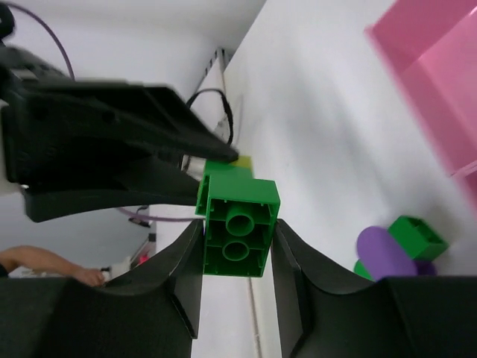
Operator: Pulling the green block at (421, 242) to centre it in the picture: is the leading edge its left or right side?
Robot: left
Operator: If you scanned the image starting at its right edge, which would you reach last, the green block at (421, 242) or the lime-green lego at (239, 204)?
Robot: the lime-green lego
Operator: With the gripper at the image centre, which of its sides is less likely to bump the wide pink container at (425, 39), right or left?
Robot: left
Operator: Suppose the green block at (421, 242) were placed in the lime-green lego at (239, 204)'s spot. Would it appear smaller in the camera image than it does now?
Robot: no
